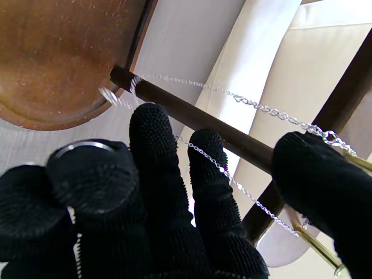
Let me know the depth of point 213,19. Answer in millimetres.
About 319 millimetres.
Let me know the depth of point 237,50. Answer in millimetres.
About 375 millimetres.
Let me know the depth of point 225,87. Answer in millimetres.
About 392 millimetres.
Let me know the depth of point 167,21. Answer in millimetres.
About 243 millimetres.
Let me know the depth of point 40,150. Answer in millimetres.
About 184 millimetres.
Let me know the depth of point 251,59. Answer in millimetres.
About 365 millimetres.
